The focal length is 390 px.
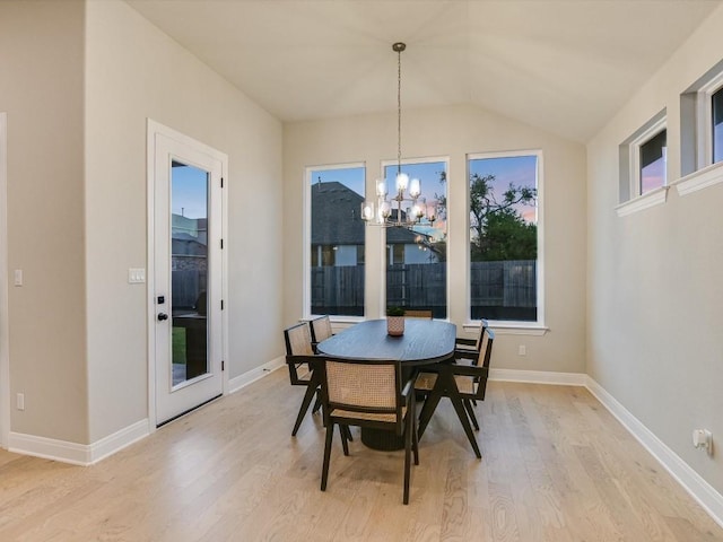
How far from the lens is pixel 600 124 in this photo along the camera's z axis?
366 centimetres

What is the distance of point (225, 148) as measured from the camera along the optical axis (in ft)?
12.9

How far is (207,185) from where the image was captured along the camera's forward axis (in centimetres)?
371

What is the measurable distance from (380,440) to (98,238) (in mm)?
2376

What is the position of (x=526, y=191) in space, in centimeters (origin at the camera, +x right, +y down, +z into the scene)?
(190, -92, 448)

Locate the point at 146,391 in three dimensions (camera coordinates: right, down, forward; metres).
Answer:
(-1.65, 0.92, 2.98)

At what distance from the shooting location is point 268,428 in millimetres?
3104

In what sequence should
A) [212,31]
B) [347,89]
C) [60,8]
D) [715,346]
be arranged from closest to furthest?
[715,346], [60,8], [212,31], [347,89]

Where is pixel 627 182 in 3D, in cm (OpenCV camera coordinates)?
(229, -76, 336)

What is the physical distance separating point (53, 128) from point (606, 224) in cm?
447

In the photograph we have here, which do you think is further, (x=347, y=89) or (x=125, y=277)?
(x=347, y=89)

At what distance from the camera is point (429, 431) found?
303 cm

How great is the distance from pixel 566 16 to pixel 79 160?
3251 millimetres

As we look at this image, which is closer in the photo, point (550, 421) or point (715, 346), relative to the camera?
point (715, 346)

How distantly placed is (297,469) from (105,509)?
103 centimetres

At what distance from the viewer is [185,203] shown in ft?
11.3

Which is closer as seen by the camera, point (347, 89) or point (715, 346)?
point (715, 346)

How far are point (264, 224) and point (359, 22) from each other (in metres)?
2.44

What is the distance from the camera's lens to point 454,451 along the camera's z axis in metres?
2.71

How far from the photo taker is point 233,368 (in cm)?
406

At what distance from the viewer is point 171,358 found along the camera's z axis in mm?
3244

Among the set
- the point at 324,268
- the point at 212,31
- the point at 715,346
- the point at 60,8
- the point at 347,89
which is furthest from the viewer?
the point at 324,268

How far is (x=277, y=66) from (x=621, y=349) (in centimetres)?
399
